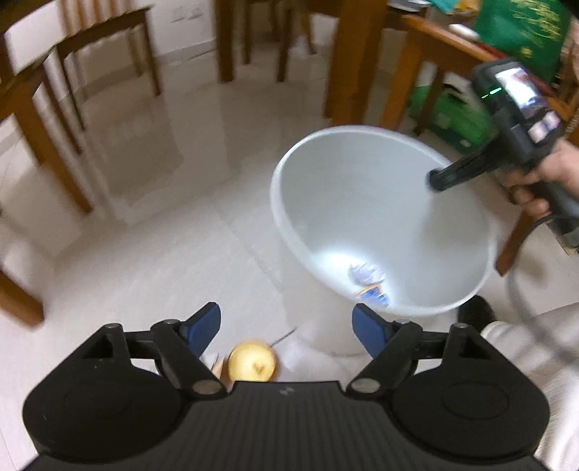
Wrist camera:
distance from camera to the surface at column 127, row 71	130 cm
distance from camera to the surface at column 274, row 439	4 cm
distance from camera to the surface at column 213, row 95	105 cm
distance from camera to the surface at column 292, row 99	104 cm
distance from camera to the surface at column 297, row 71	125 cm
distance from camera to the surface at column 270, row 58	138 cm
